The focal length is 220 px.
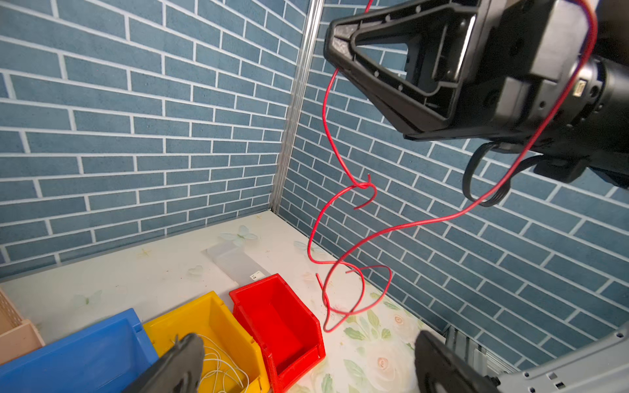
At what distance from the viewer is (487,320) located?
0.563m

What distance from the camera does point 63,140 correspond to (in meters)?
0.401

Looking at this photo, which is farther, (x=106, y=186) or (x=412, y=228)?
(x=412, y=228)

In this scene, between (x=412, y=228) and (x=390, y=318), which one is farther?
(x=412, y=228)

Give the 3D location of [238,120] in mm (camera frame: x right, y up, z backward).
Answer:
(-203, 246, -643)

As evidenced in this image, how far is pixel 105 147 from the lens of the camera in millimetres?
450

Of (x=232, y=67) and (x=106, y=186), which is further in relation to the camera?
(x=232, y=67)

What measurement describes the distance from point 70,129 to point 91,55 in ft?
0.424

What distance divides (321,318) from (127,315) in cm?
37.3

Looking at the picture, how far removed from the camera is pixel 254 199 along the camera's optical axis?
84.7 cm

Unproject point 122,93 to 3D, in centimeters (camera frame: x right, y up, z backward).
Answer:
(-36.2, 21.4, -43.1)

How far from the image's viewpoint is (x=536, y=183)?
46.0 cm

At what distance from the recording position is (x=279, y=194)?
89.5 centimetres

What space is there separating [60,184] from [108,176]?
7.4 cm

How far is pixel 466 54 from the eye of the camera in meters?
0.110

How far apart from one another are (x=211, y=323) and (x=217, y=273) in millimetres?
143

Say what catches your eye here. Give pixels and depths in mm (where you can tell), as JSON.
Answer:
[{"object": "red cable", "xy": [339, 157]}, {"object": "red bin", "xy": [272, 306], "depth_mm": 502}, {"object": "clear plastic box", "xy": [235, 261]}]

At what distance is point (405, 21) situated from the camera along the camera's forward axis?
11.6cm
